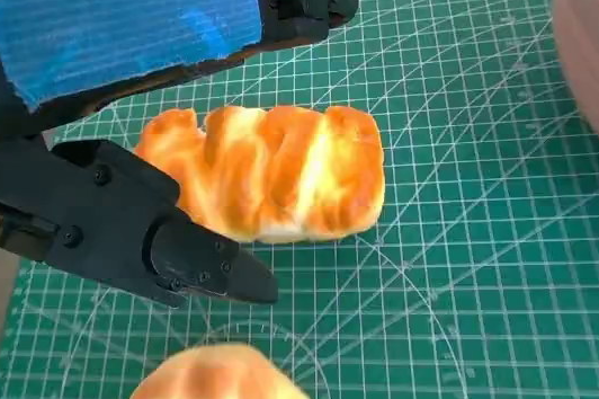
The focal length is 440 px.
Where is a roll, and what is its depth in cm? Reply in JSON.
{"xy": [274, 171], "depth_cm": 16.4}
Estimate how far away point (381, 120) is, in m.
0.227
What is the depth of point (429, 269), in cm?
19.3
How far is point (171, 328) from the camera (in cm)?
20.3
